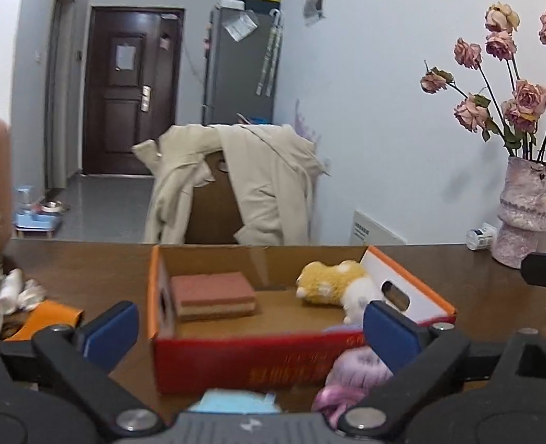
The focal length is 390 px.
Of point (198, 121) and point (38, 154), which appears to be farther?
point (198, 121)

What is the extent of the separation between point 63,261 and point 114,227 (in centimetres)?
245.3

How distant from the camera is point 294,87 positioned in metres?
2.60

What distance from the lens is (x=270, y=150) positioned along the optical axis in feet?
4.03

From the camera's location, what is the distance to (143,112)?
173.47 inches

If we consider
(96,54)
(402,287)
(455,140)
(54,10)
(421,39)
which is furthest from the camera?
(96,54)

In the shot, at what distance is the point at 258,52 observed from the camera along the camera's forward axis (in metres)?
2.91

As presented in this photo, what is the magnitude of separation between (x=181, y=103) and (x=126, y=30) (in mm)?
1151

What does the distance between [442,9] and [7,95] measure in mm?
2584

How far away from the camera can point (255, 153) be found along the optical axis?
122.0cm

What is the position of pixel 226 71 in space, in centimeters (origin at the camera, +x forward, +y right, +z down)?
(292.5, -35.7, -118.6)

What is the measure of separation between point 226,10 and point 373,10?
164.2 cm

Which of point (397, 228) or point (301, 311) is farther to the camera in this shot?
point (397, 228)

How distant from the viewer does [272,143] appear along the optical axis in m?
1.23

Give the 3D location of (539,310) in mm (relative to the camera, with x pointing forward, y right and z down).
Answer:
(557, 469, 158)

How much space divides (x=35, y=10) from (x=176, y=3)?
2.16 m

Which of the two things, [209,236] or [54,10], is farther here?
[54,10]

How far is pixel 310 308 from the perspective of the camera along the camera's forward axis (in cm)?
53.3

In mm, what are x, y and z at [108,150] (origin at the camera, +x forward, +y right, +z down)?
(4391, -1992, -861)

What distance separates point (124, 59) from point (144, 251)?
4300mm

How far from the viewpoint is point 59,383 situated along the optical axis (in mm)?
70

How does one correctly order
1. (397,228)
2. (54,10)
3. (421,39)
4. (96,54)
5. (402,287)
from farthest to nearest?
(96,54)
(54,10)
(397,228)
(421,39)
(402,287)

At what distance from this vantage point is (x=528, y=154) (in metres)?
0.70
